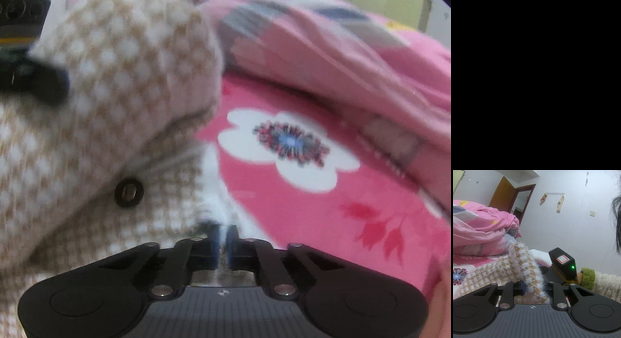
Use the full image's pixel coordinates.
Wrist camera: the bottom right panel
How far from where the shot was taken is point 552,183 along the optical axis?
1.531 metres

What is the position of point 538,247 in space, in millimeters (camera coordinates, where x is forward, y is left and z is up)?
(1614, -31, 106)

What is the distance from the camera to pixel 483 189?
5.254 ft

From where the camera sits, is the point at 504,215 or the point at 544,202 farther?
the point at 544,202

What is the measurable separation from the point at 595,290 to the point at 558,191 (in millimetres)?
1719

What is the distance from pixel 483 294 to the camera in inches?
2.83

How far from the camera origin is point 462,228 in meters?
0.331

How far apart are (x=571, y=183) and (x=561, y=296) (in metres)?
1.844

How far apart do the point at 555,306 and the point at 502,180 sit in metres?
2.424

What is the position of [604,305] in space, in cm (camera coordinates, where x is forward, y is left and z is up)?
(5.1, -5.0, -3.7)

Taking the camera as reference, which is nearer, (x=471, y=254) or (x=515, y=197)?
(x=471, y=254)

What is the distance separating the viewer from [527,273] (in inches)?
4.32

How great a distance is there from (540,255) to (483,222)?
0.366 meters

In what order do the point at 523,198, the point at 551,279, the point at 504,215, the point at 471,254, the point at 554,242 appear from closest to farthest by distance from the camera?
the point at 551,279 < the point at 471,254 < the point at 504,215 < the point at 554,242 < the point at 523,198

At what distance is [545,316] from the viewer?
0.167 feet

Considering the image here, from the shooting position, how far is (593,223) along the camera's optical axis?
3.569 feet

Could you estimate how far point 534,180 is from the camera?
6.097 feet

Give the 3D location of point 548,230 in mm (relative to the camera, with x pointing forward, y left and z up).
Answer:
(1524, -186, 379)

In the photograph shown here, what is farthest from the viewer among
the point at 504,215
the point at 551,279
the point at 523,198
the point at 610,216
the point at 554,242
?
the point at 523,198

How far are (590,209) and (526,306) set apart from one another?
144.8 centimetres

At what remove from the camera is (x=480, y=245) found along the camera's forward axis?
51.8 cm

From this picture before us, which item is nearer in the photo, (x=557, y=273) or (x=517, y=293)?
(x=517, y=293)

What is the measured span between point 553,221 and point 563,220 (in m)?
0.177
